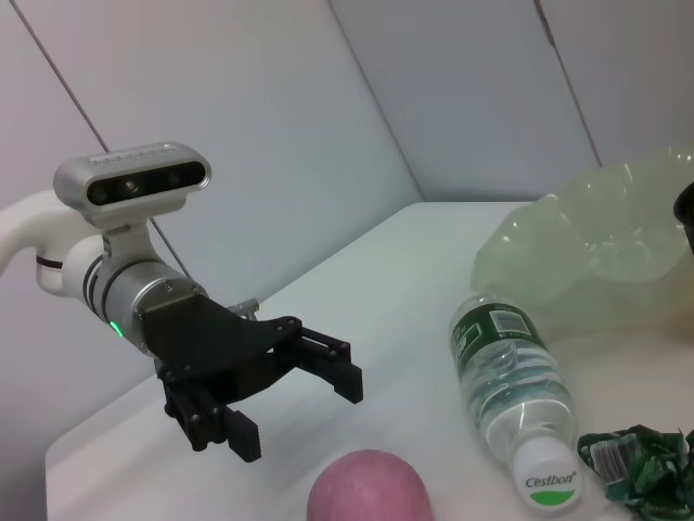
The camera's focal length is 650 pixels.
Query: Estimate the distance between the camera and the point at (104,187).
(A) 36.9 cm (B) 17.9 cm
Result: A
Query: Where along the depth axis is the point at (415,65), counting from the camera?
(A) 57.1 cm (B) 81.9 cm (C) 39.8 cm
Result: B
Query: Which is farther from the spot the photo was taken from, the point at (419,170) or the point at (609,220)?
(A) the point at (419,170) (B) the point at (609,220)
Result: A
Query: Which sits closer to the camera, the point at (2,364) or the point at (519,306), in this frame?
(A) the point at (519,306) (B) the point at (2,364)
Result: A
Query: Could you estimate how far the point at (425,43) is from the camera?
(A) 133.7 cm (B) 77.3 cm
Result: B
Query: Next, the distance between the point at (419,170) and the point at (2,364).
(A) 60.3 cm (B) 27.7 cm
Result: A
